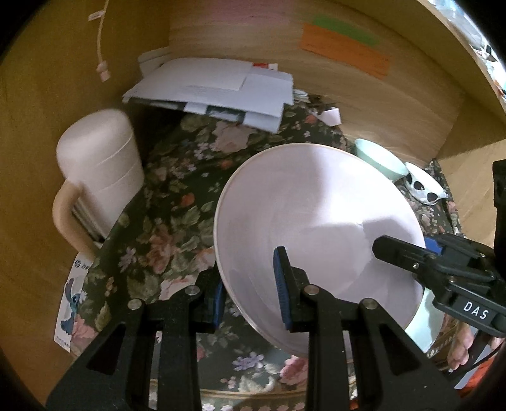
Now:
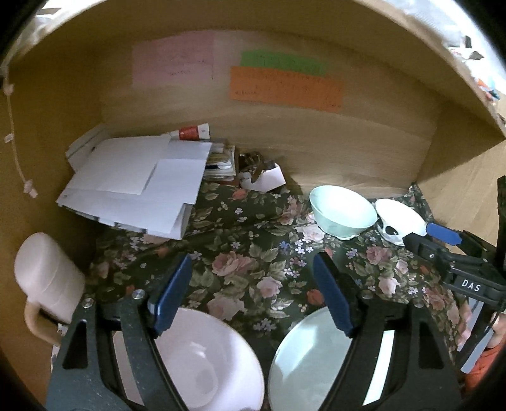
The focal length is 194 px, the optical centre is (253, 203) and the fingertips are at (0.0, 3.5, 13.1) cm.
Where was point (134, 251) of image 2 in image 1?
[197, 161]
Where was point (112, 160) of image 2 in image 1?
[193, 68]
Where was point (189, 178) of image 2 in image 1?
[282, 89]
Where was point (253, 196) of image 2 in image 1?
[319, 124]
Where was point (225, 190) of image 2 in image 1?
[301, 111]
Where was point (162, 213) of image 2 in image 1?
[266, 105]
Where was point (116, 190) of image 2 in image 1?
[207, 86]
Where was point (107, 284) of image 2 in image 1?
[162, 189]
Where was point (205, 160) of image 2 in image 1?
[292, 82]
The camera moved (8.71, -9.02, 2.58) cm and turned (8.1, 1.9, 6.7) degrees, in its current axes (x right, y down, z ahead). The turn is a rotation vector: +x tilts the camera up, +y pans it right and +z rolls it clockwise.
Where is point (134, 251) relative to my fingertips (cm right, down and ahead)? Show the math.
In image 1: (197, 161)
Lens distortion: too large to triangulate
Depth ≈ 26.1 cm
Right of the camera ≈ -18.9 cm
Down from the camera ≈ 7.7 cm
From the fingertips = (right, down, depth) - fingertips = (-18.9, 7.7, 26.1) - (0.0, 3.5, 13.1) = (-18.9, 4.2, 13.0) cm
Would the fingertips close on that exact spot? no
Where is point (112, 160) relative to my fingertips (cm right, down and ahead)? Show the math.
In image 1: (193, 68)
Lens distortion: too large to triangulate
Depth ≈ 22.2 cm
Right of the camera ≈ -20.5 cm
Down from the camera ≈ -6.3 cm
From the fingertips = (right, down, depth) - fingertips = (-20.5, -6.3, 22.2) - (0.0, 3.5, 13.1) = (-20.5, -9.8, 9.1) cm
Would the fingertips close on that exact spot? no
